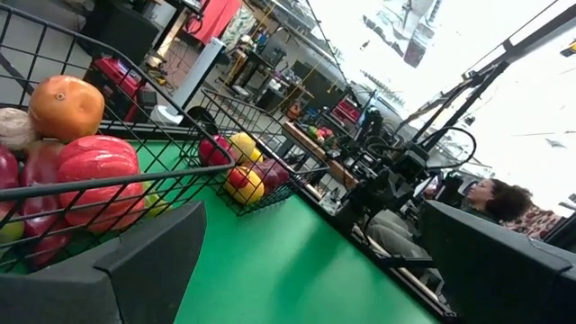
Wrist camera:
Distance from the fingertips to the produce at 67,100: 285 millimetres.
